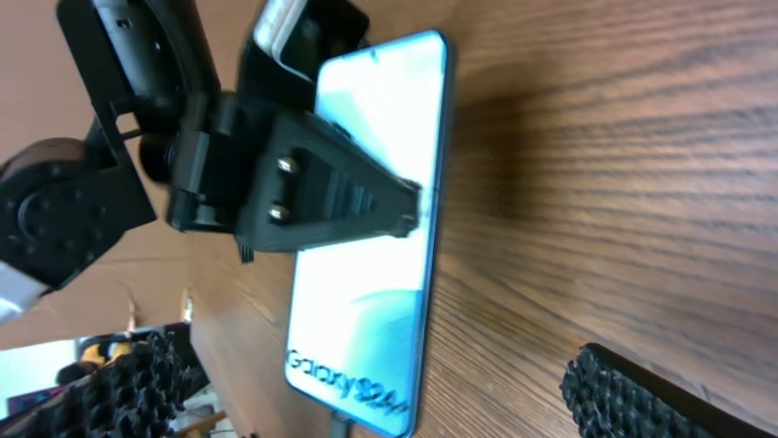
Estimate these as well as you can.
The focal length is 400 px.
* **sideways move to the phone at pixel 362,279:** Left 0.9 centimeters.
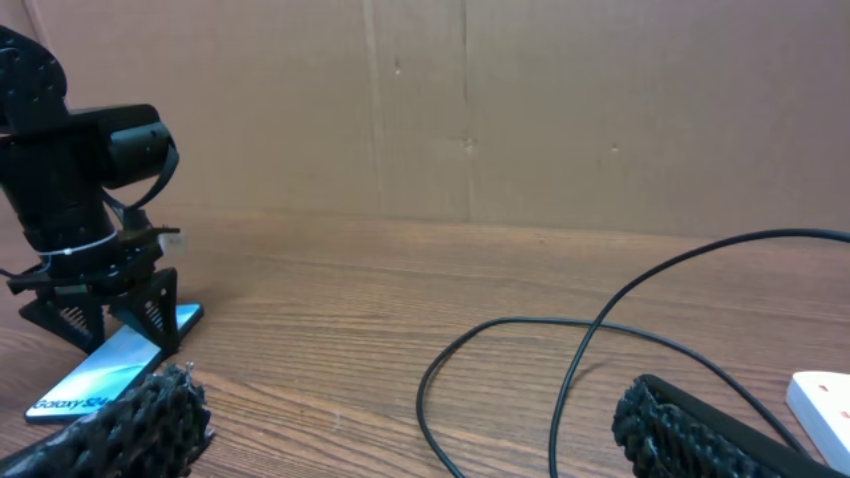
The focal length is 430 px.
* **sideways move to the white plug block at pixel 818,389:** Right 26.5 centimeters.
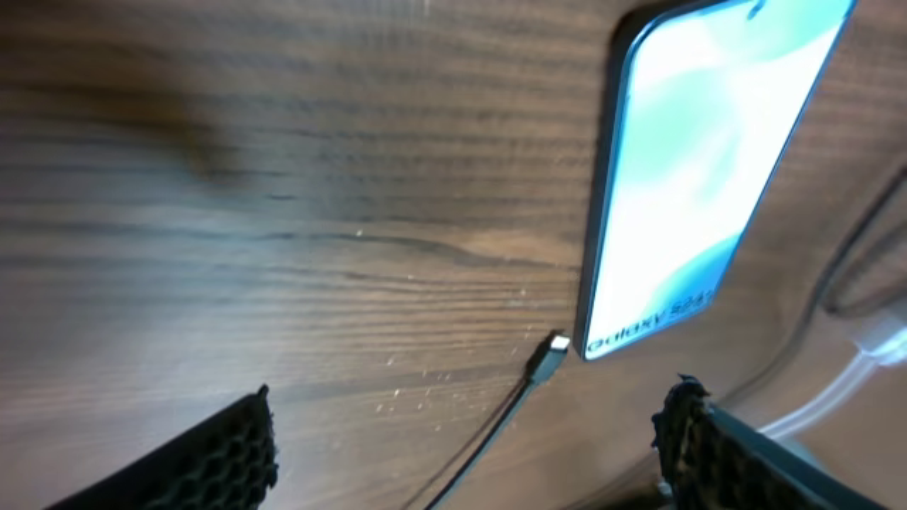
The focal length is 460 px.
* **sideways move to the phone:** Right 7.2 centimeters.
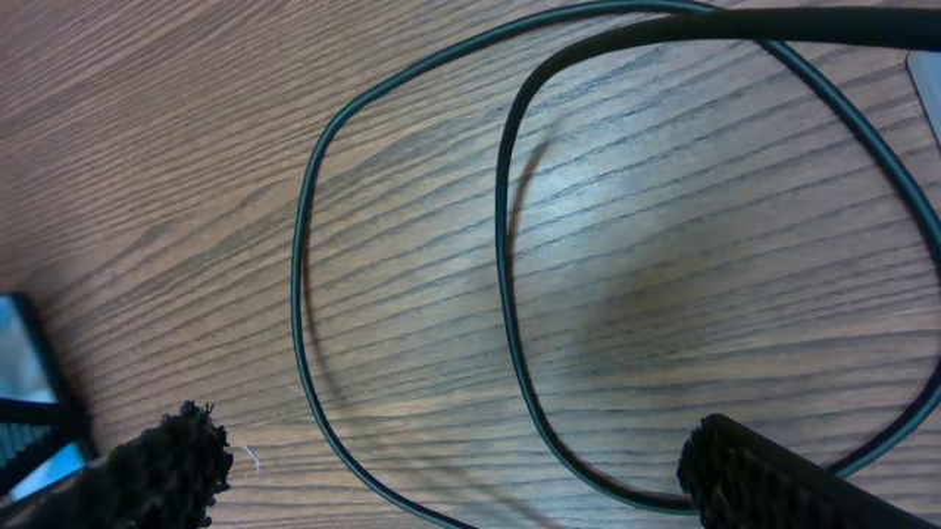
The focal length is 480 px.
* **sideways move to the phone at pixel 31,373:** Left 26.8 centimeters.
